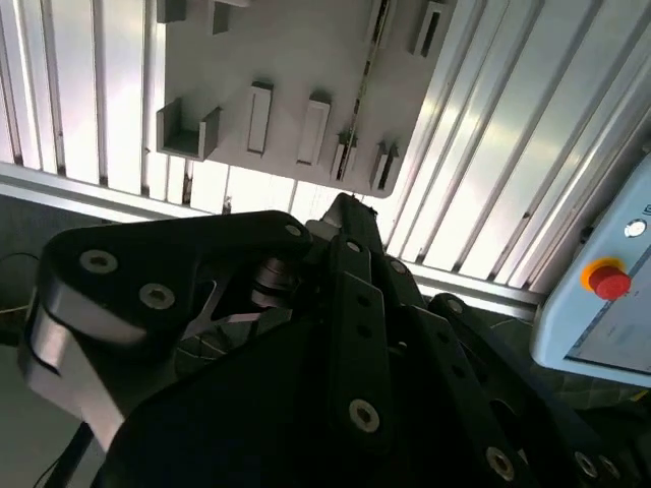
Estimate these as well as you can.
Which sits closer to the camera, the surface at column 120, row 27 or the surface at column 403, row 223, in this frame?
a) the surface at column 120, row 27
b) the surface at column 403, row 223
a
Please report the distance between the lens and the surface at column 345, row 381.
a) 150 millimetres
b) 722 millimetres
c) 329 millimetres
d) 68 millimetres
d
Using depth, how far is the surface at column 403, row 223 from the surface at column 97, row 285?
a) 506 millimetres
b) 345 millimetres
b
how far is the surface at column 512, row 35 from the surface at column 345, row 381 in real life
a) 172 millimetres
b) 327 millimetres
b
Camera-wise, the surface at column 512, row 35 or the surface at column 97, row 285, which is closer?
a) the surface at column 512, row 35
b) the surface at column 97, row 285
b
